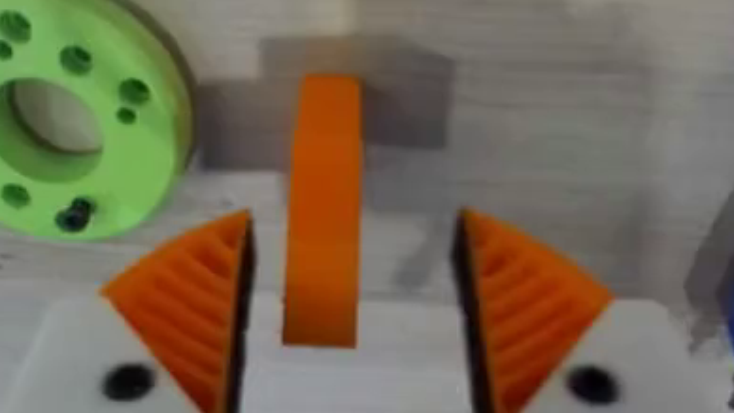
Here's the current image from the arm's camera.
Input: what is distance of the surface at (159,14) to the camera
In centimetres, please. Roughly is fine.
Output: Somewhere near 22 cm.
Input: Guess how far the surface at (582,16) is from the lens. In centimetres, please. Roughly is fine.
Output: Maybe 22 cm.
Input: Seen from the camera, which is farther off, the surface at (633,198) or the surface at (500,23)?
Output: the surface at (633,198)
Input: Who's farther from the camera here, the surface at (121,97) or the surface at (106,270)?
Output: I think the surface at (106,270).
